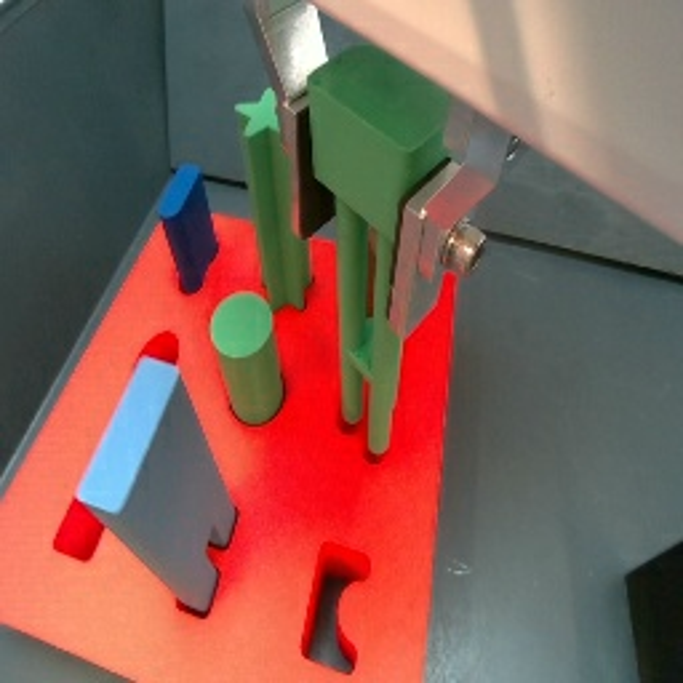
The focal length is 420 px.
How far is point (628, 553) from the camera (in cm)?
26.0
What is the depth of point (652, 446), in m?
0.29
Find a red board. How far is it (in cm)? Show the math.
Pixel: (308, 494)
Endpoints: (39, 436), (437, 470)
Apparent size = √((437 − 39)² + (470 − 436)²) = 399 px
Actual size ≈ 23.1 cm
Depth = focal length × actual size / apparent size = 420 × 23.1 / 399 = 24.3 cm
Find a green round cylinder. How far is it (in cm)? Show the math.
Pixel: (244, 334)
Endpoints: (221, 363), (276, 354)
Apparent size = √((276 − 221)² + (363 − 354)²) = 56 px
Actual size ≈ 2.9 cm
Depth = focal length × actual size / apparent size = 420 × 2.9 / 56 = 21.8 cm
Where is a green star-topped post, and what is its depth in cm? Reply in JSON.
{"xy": [286, 262], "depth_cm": 26.3}
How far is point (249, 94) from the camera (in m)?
0.40
